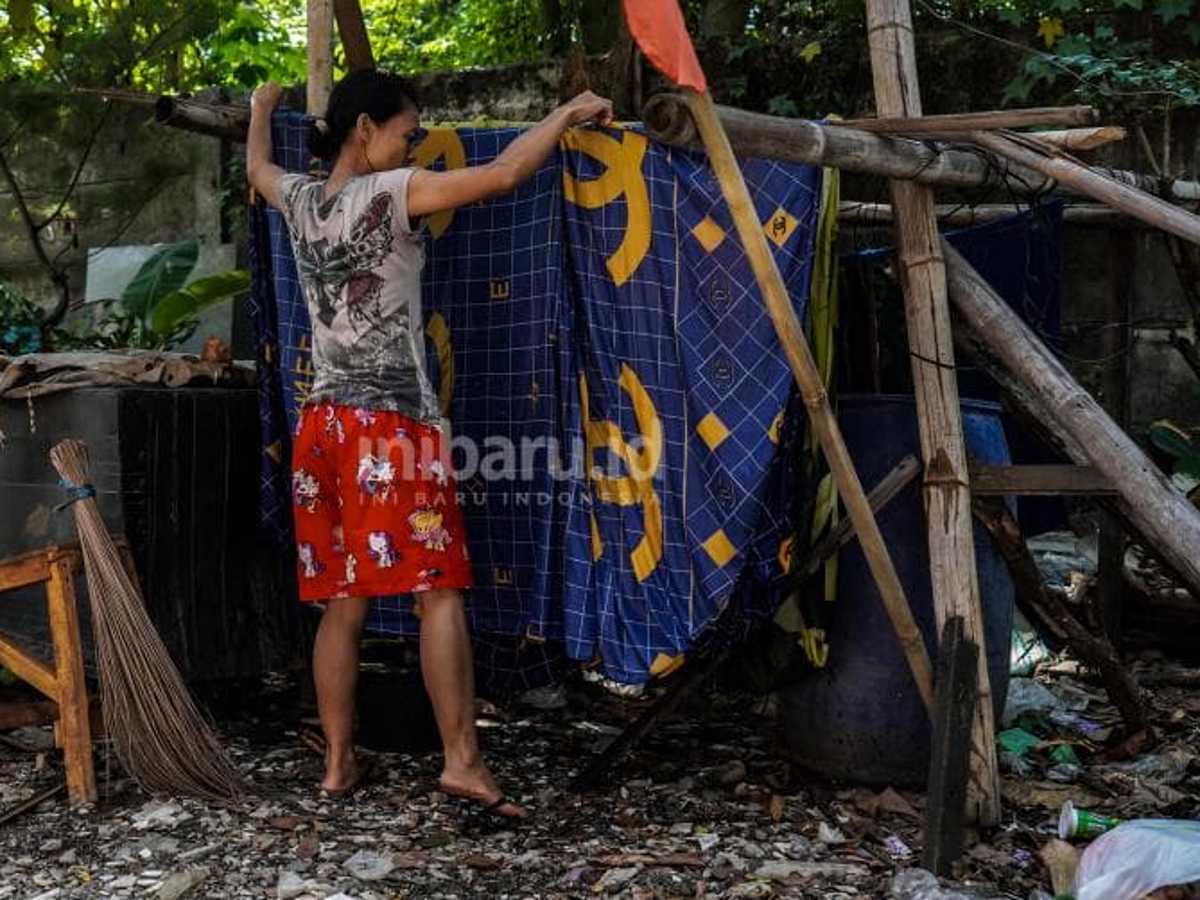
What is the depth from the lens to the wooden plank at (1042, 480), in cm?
325.0
